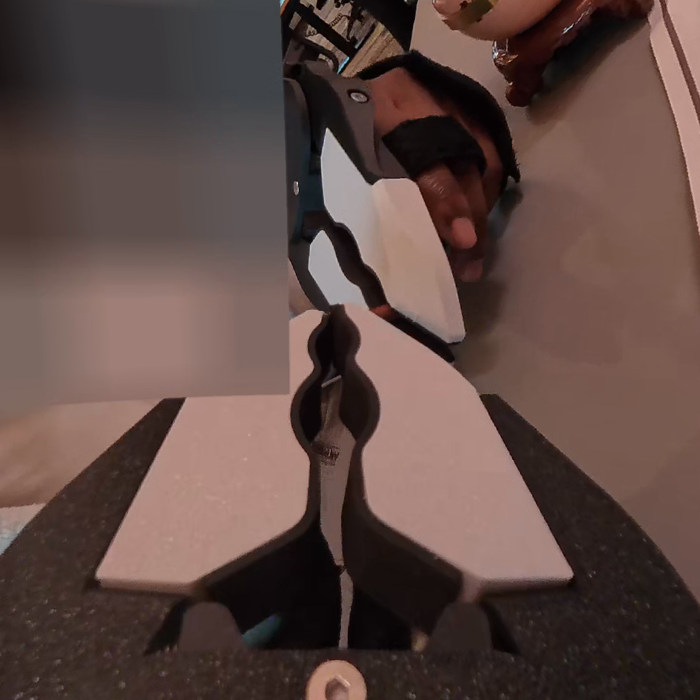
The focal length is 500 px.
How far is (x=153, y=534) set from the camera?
0.068 meters

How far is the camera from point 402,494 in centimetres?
7.5

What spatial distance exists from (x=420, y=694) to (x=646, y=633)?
0.097ft

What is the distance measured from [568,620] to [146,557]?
2.12 inches

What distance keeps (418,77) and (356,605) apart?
0.739ft

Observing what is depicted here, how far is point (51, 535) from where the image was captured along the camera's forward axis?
0.221 ft

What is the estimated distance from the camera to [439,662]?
2.04 inches

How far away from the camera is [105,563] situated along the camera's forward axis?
6.4 centimetres

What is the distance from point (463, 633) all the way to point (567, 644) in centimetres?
1.2

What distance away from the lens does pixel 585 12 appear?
8.82 inches

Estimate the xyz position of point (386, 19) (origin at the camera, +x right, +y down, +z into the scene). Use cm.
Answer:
(6.4, -61.5, 93.2)

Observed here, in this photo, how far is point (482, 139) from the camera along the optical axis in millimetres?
221

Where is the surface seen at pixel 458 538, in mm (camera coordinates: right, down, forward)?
(15, 26, 69)

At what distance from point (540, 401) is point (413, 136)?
0.346 ft

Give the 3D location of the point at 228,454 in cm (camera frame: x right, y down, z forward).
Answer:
(-2.0, 1.7, 8.1)

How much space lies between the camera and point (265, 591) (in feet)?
0.226

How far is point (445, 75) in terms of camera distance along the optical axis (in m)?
0.207

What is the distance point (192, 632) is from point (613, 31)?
294mm
